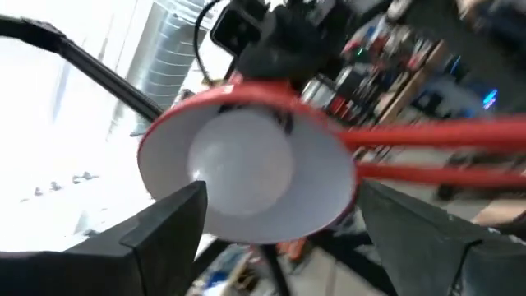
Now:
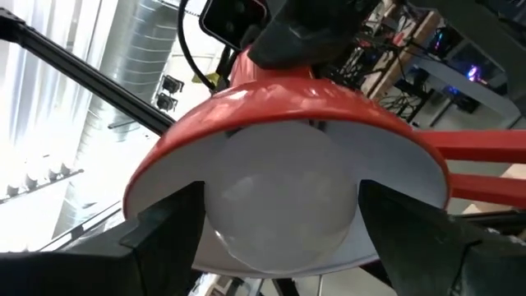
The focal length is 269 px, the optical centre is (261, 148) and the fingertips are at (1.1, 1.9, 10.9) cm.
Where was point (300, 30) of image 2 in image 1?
[279, 51]
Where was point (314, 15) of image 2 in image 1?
[293, 41]
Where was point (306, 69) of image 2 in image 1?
[284, 80]
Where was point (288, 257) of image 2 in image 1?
[240, 205]
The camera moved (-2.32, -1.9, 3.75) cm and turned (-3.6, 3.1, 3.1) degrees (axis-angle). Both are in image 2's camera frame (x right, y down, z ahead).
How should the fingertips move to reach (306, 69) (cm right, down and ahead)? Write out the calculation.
Same point in image 1: (284, 80)
Lens distortion: small
Corrected for the turn = (284, 80) rotated by (3.6, -3.1, -3.1) degrees = (265, 61)
Parallax in x = 265 - 306 = -41 px
Pixels from centre = 265 - 261 = 4 px
Depth = (focal length × move right - pixels from centre × move ahead) / parallax = (269 × (-2.32) - 4 × 3.75) / (-41) = (-624.08 - 15) / (-41) = -639.08 / (-41) = 15.6 cm
Right of the camera = (x - centre x) × depth / focal length = (306 - 261) × 15.6 / 269 = 2.6 cm
Down from the camera = (y - centre y) × depth / focal length = (69 - 148) × 15.6 / 269 = -4.6 cm
Offset = (right, down, depth) - fingertips = (2.6, -4.6, 15.6) - (1.1, 1.9, 10.9) = (1.5, -6.5, 4.7) cm
Between the fingers? no
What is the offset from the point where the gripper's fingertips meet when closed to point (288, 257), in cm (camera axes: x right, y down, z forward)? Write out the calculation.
Same point in image 1: (240, 205)
Lens distortion: small
Corrected for the turn = (240, 205) rotated by (3.6, -3.1, -3.1) degrees = (228, 189)
Parallax in y = 189 - 257 = -68 px
Pixels from centre = 189 - 148 = 41 px
Depth = (focal length × move down - pixels from centre × move ahead) / parallax = (269 × (-1.9) - 41 × 3.75) / (-68) = (-511.1 - 153.75) / (-68) = -664.85 / (-68) = 9.8 cm
Right of the camera = (x - centre x) × depth / focal length = (288 - 261) × 9.8 / 269 = 1.0 cm
Down from the camera = (y - centre y) × depth / focal length = (257 - 148) × 9.8 / 269 = 4.0 cm
Offset = (right, down, depth) - fingertips = (1.0, 4.0, 9.8) - (1.1, 1.9, 10.9) = (-0.1, 2.1, -1.1) cm
Between the fingers? maybe
